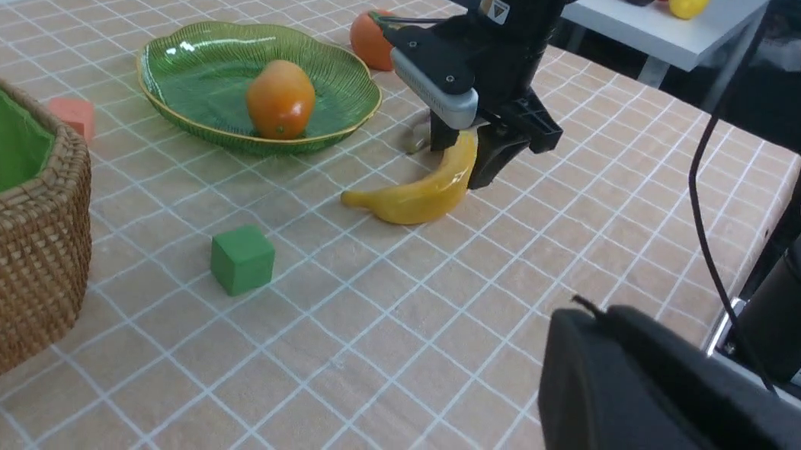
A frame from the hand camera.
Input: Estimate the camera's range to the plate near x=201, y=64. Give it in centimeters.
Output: ~78.0 cm
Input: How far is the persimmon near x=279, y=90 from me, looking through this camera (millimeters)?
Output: ~659 mm
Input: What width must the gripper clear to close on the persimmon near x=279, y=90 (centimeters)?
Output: ~6.8 cm
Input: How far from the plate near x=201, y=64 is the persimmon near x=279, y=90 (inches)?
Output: ~6.3 in
